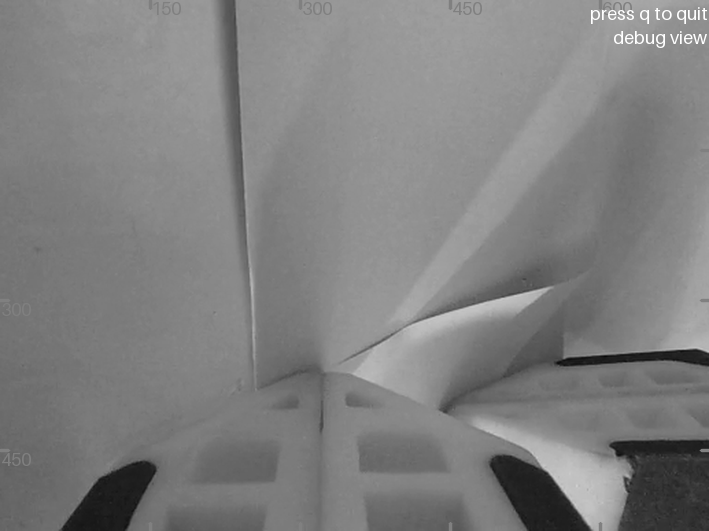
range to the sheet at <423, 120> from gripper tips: 5.1 cm
